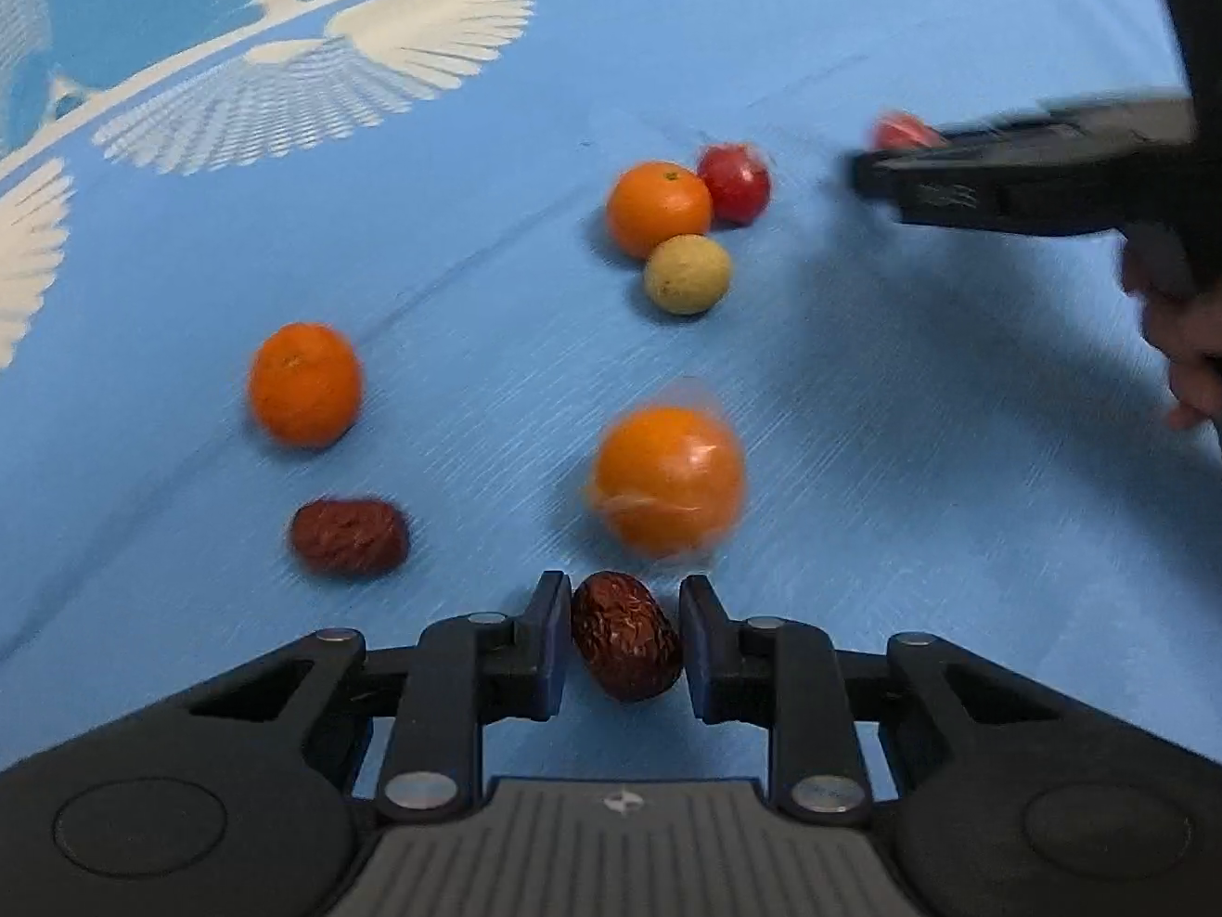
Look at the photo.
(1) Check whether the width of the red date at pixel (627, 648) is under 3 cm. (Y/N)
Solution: Y
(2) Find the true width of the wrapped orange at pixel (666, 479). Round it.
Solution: about 4 cm
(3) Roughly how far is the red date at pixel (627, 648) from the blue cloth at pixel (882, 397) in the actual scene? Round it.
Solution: about 11 cm
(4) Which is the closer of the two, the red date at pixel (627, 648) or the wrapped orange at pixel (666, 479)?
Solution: the red date
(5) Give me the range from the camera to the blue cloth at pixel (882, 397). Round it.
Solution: about 20 cm
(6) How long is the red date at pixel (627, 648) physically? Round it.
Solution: about 3 cm
